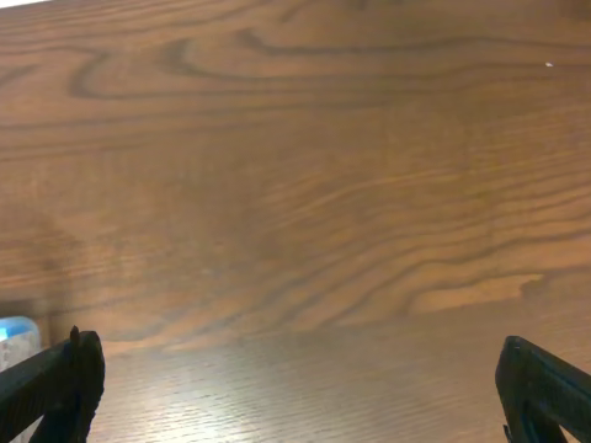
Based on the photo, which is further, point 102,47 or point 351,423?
point 102,47

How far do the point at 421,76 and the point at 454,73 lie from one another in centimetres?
3.1

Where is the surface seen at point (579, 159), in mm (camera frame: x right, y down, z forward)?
(256, -56, 354)

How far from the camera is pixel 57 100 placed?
1.258 ft

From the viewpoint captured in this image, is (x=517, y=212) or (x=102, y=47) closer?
(x=517, y=212)

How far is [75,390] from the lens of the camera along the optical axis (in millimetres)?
85

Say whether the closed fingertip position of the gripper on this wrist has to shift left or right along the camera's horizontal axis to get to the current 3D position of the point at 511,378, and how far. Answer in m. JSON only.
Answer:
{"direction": "right", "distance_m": 0.046}

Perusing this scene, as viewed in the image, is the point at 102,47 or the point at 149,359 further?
the point at 102,47

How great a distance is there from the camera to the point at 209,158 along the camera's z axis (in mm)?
371

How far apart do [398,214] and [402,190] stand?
23 millimetres

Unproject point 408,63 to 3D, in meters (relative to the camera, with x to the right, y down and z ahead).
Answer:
(0.105, -0.147, 0.369)

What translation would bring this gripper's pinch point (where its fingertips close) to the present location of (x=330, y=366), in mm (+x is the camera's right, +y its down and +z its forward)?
(30, 92, 255)

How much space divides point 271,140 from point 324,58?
0.305ft

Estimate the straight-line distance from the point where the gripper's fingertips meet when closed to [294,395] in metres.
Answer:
0.281

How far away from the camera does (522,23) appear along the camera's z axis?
0.367 m

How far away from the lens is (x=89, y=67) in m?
0.385

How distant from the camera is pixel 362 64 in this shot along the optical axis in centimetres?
37.1

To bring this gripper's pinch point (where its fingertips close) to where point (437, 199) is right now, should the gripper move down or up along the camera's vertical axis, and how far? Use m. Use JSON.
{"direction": "up", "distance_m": 0.054}

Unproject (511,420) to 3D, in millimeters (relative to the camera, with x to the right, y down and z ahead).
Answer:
(48, 44, 87)

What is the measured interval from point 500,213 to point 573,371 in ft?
1.021

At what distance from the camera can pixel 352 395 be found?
34.7 centimetres

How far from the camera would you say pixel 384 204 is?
359mm

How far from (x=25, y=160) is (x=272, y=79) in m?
0.248

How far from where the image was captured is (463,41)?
36.8cm

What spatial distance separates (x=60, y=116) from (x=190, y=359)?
0.261 meters
